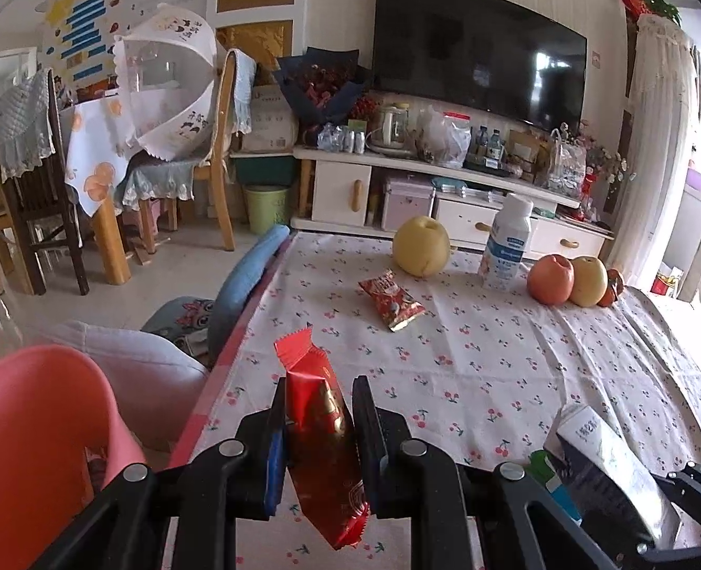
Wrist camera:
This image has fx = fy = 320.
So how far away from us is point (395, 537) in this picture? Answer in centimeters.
Roughly 15 cm
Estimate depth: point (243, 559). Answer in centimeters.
Roughly 13 cm
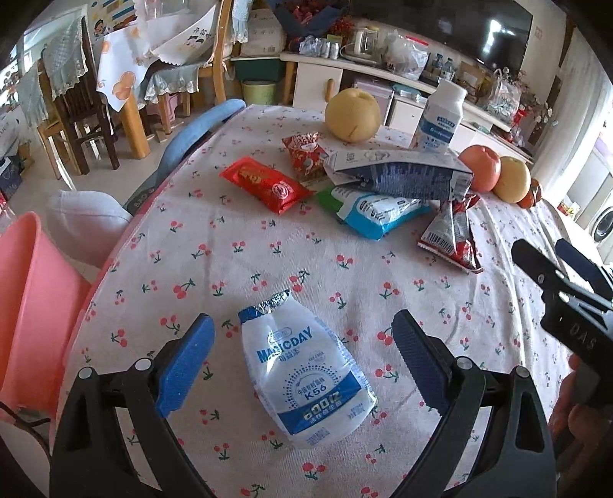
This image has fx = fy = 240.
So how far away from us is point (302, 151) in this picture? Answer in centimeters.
Roughly 24 cm
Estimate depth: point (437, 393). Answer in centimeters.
Roughly 6 cm
